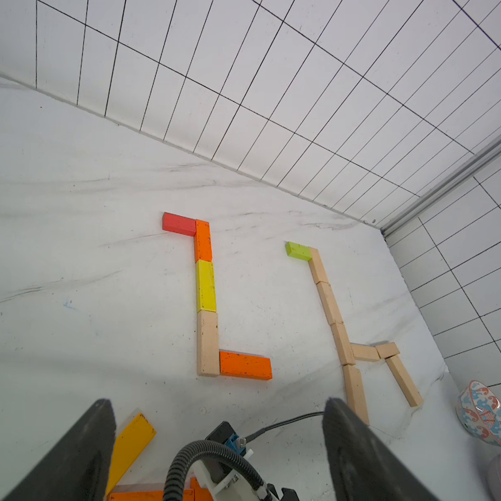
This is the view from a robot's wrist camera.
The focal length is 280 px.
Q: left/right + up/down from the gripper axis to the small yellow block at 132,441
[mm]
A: You'd move 86 mm to the left and 221 mm down.
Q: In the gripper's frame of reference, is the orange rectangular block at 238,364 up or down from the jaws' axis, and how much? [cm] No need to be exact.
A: Move 24 cm down.
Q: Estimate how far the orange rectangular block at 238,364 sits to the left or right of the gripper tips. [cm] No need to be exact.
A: It's 4 cm to the right.
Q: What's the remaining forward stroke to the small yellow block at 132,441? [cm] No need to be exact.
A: 12 cm ahead.
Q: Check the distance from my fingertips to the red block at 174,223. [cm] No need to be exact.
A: 42 cm.
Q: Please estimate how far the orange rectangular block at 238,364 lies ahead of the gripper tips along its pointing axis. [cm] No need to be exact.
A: That'd be 24 cm.
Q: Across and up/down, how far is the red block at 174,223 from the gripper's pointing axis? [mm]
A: The sideways and vertical offset from the gripper's axis to the red block at 174,223 is 66 mm to the left and 97 mm down.
